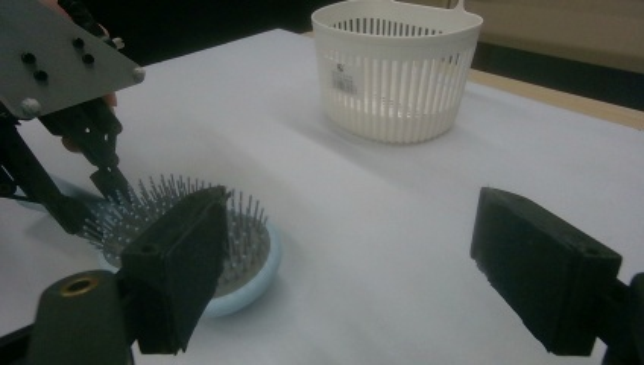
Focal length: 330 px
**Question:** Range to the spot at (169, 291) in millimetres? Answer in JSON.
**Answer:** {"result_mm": 63}

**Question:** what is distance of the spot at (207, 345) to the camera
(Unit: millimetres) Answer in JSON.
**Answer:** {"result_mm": 182}

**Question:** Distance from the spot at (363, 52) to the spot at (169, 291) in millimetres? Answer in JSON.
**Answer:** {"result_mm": 260}

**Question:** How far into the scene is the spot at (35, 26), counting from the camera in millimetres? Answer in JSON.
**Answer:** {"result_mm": 132}

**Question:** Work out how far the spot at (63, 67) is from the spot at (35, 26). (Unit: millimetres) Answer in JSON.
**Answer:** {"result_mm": 16}

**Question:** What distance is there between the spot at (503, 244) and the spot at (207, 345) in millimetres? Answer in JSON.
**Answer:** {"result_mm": 166}

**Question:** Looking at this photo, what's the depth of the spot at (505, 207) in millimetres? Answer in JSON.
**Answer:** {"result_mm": 83}

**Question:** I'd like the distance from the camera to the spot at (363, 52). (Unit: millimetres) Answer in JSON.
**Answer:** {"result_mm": 279}

